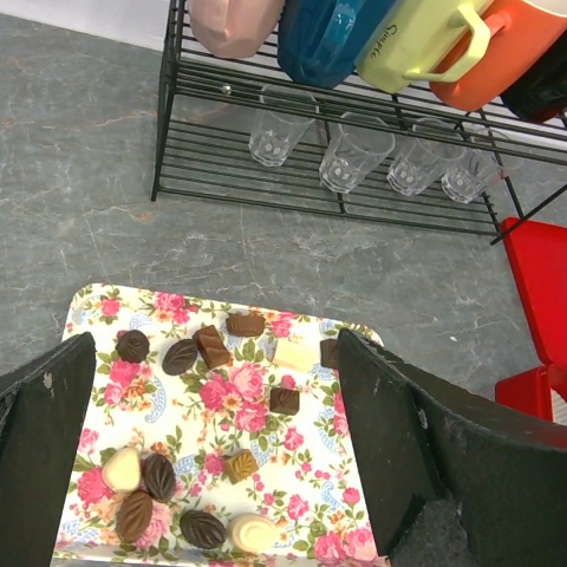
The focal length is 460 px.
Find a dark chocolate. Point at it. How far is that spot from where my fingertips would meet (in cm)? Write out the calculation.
Where the fingertips would meet: pixel (215, 342), depth: about 14.9 cm
Dark chocolate: pixel (204, 532), depth: about 34.2 cm
Ahead = object depth - fingertip depth = 34.2 - 14.9 = 19.3 cm
Right of the fingertips: about -1.0 cm
Down from the fingertips: about 16.5 cm
Total distance = sqrt(ahead^2 + right^2 + down^2) = sqrt(19.3^2 + (-1.0)^2 + 16.5^2) = 25.4 cm
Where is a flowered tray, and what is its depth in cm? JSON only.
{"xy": [199, 416], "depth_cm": 38.9}
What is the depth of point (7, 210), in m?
0.44
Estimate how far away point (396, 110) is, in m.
0.43
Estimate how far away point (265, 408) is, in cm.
40.5
